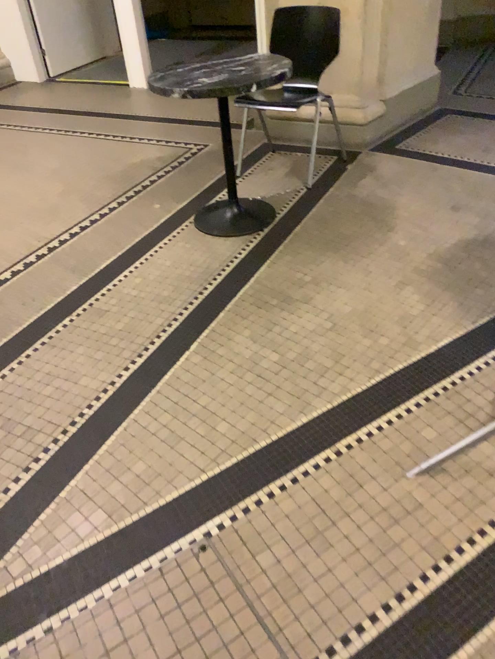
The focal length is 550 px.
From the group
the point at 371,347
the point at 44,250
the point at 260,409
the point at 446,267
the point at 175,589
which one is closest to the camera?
the point at 175,589

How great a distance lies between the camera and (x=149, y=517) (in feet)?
4.77

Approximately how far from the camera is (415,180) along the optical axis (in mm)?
3045

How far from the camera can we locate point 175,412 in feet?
5.78

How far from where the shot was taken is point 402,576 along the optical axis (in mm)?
1277

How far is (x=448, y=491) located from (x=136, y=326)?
127cm

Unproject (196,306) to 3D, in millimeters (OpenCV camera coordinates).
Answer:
(-206, -66, 2232)

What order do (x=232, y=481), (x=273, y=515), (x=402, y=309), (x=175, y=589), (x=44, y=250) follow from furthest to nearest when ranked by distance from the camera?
(x=44, y=250), (x=402, y=309), (x=232, y=481), (x=273, y=515), (x=175, y=589)

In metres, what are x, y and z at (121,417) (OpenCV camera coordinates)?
(-0.40, 0.31, 1.76)

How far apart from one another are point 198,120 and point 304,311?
8.84 feet

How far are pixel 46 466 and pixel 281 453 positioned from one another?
0.70 meters

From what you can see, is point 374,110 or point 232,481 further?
point 374,110

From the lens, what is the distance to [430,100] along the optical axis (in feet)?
13.1

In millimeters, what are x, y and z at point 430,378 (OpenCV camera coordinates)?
(606, 184, 1794)

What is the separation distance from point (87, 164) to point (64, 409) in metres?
2.37

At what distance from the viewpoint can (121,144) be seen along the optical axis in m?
3.98

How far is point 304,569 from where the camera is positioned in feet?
4.30

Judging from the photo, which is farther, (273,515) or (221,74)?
(221,74)

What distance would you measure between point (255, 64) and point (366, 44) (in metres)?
1.20

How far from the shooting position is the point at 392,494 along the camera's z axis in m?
1.46

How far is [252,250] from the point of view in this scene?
2.57m

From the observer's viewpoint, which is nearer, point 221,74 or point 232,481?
point 232,481

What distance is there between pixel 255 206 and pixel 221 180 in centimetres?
43
